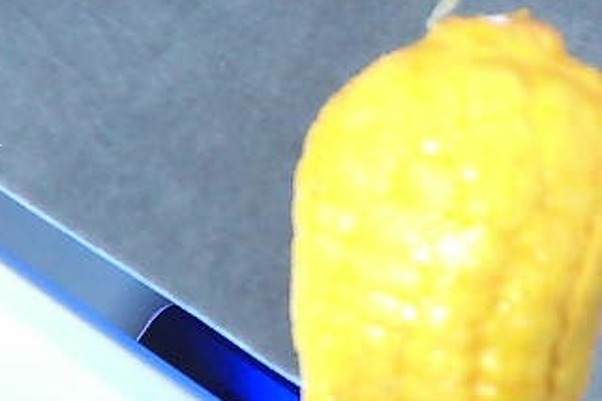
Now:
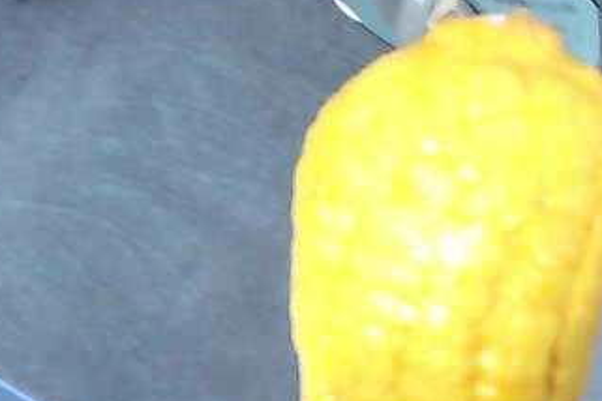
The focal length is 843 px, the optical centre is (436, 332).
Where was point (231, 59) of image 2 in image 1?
out of view
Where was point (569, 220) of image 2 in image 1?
moved
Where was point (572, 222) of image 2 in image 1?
moved
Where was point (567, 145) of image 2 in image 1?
moved
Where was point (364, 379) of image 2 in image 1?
moved
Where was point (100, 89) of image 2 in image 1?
out of view
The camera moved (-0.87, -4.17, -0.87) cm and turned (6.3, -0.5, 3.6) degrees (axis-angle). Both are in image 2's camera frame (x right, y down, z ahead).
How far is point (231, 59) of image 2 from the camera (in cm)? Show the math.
Match in image 1: out of view, so can't triangulate
Depth ~ 37.7 cm
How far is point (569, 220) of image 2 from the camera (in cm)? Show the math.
Match in image 1: it moved, so can't triangulate
Depth ~ 9.3 cm
